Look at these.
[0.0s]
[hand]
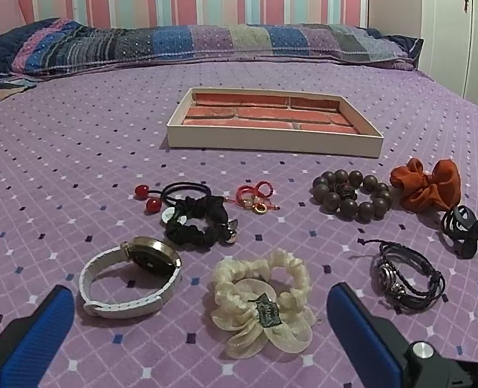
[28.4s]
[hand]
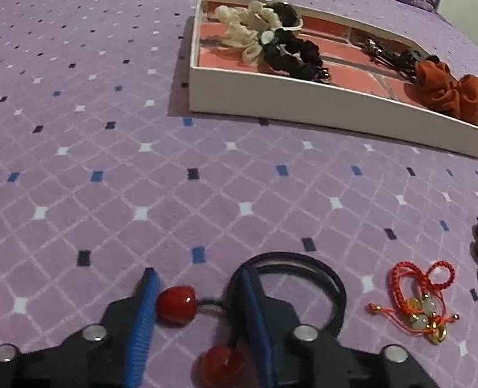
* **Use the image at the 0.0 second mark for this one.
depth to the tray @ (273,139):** 43.7 cm
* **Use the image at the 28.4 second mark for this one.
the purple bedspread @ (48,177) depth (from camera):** 15.0 cm
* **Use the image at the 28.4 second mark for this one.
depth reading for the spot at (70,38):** 29.1 cm
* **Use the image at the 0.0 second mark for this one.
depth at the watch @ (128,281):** 22.7 cm
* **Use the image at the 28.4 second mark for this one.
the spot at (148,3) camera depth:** 39.3 cm
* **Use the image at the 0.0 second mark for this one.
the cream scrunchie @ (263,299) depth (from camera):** 20.4 cm
